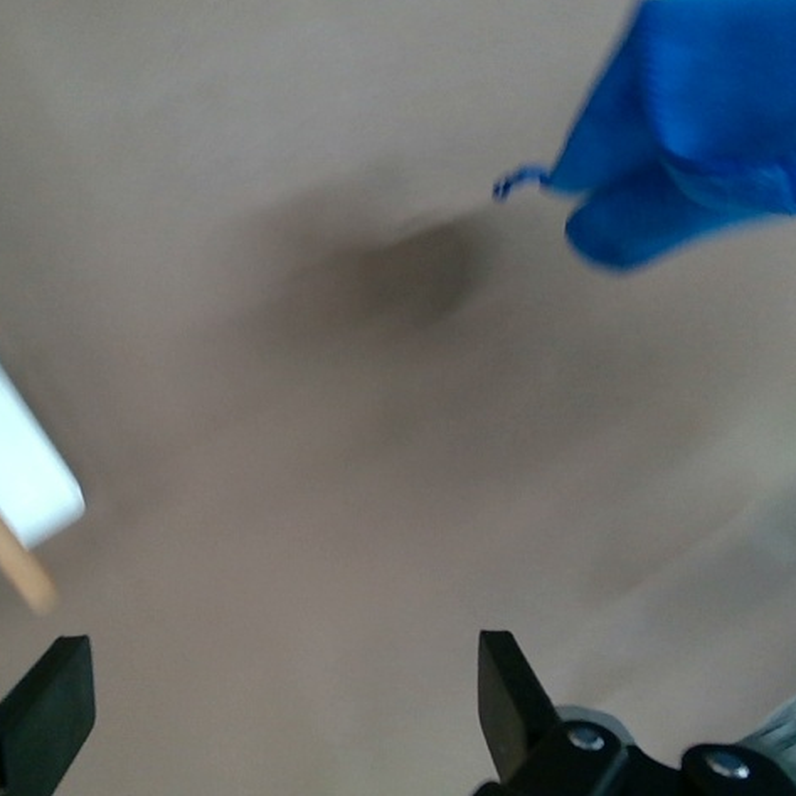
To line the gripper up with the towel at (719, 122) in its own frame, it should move 7.1 in right and 6.8 in up.
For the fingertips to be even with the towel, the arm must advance 5.2 in.
